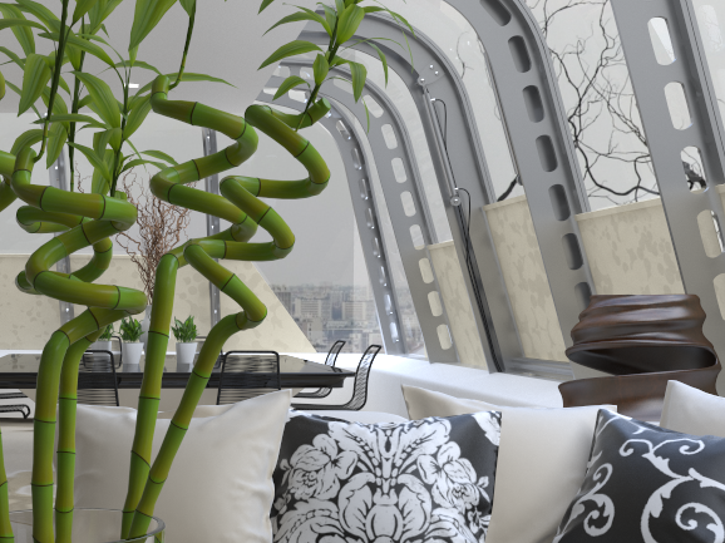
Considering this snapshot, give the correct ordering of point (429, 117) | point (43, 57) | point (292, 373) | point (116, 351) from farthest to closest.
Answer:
point (116, 351) > point (429, 117) > point (292, 373) > point (43, 57)

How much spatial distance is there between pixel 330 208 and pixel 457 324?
7.95 feet

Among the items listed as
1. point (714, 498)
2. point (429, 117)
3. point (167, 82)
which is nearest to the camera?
point (167, 82)

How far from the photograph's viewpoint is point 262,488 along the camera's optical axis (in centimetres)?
247

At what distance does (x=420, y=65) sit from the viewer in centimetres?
794

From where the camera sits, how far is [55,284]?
885 mm

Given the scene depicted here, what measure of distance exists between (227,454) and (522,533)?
731 millimetres

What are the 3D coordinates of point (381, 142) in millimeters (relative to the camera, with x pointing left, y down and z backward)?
(-161, -1094, -9530)

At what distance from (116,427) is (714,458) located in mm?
1334

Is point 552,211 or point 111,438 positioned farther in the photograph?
point 552,211

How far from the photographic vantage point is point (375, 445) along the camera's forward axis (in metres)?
2.55

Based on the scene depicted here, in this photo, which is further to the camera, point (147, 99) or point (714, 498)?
point (714, 498)

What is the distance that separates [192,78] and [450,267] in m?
7.91

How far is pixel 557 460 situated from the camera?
2723 millimetres

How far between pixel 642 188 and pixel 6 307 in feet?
25.3

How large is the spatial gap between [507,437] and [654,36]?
319 centimetres

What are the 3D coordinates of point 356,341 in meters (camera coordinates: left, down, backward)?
(0.06, 0.73, -11.57)

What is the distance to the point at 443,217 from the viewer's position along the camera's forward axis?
9.15m

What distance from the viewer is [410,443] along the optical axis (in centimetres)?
256

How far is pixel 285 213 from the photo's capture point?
36.9 feet

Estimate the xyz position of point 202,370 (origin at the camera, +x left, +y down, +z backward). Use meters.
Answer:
(0.14, 0.09, -1.00)

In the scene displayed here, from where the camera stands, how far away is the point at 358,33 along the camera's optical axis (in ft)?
25.7

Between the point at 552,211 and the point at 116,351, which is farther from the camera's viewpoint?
the point at 116,351
